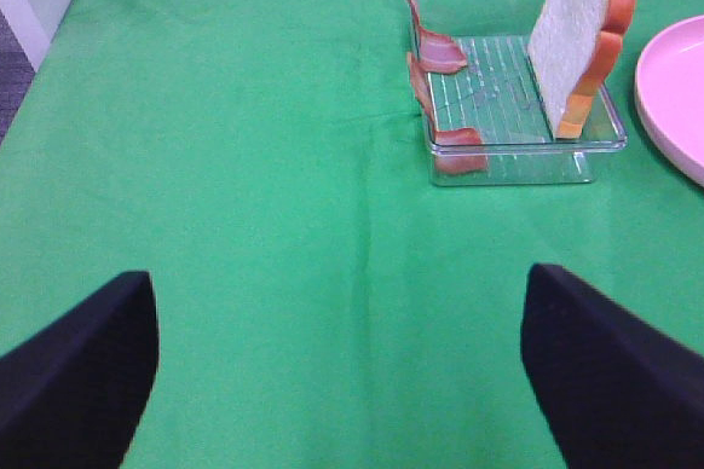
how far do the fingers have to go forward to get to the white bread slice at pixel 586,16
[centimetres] 31.7 cm from the fingertips.
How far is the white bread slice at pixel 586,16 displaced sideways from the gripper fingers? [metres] That's 0.175 m right.
